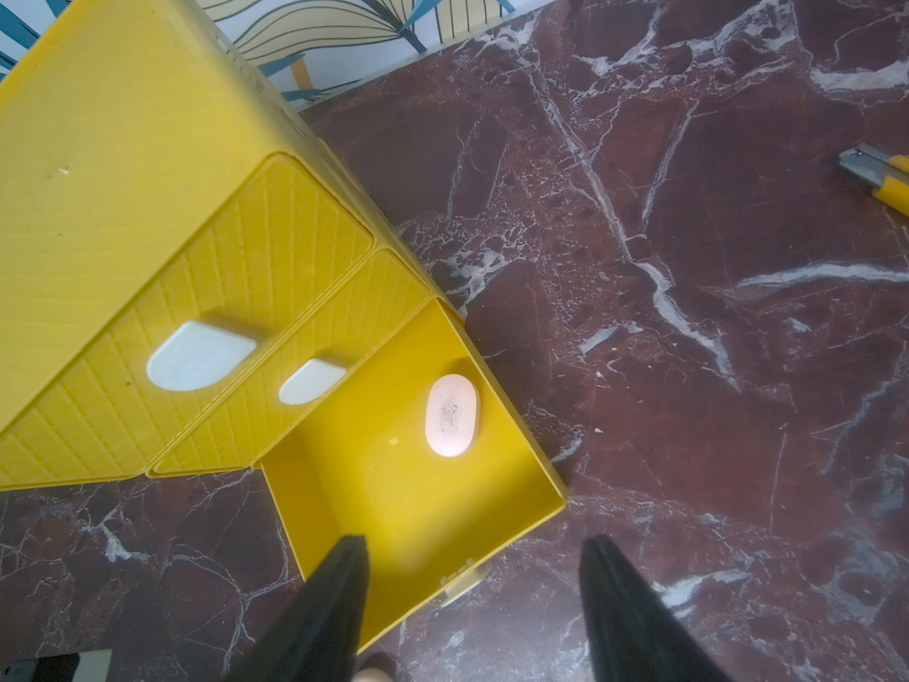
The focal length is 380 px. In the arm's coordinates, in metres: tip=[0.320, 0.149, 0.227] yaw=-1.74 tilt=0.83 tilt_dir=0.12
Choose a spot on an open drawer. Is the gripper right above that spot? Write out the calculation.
Open drawer: at (383, 489)
Going straight down, the gripper lands at: (548, 505)
Gap right in the picture ≈ -0.147 m
Gap up in the picture ≈ 0.004 m
Picture right, in the arm's axes = (cos(yaw), sin(yaw)) = (cos(-1.74), sin(-1.74)) = (-0.168, -0.986)
Picture up, in the arm's axes = (-sin(yaw), cos(yaw)) = (0.986, -0.168)
Move = gap right * picture right + gap up * picture up = -0.147 * (-0.168, -0.986) + 0.004 * (0.986, -0.168) = (0.029, 0.144) m
New position = tip + move = (0.320, 0.149) + (0.029, 0.144) = (0.349, 0.293) m
Length of the move = sqrt(0.029^2 + 0.144^2) = 0.147 m
Lined up (within 0.02 m)? 0.147 >= 0.02, so no
